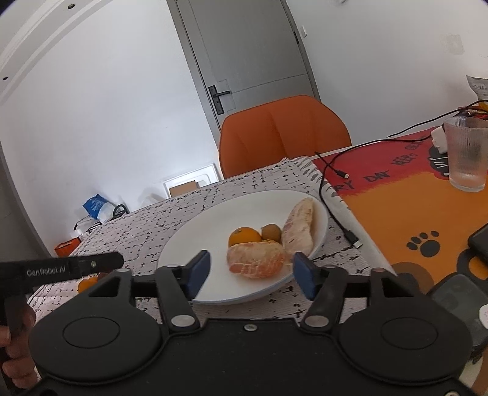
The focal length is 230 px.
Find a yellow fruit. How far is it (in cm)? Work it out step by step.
Location: (244, 234)
Endpoints: (229, 238), (258, 233)
Apparent size = √((258 - 229)² + (238 - 233)²) = 29 px
Real size ≈ 3.5 cm
Distance = focal length × real size / apparent size = 230 × 3.5 / 29 = 27.8 cm
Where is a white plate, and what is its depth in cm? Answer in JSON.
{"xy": [207, 231], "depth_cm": 32.4}
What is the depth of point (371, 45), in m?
0.707
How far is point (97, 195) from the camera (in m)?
1.856
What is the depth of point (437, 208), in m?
0.229
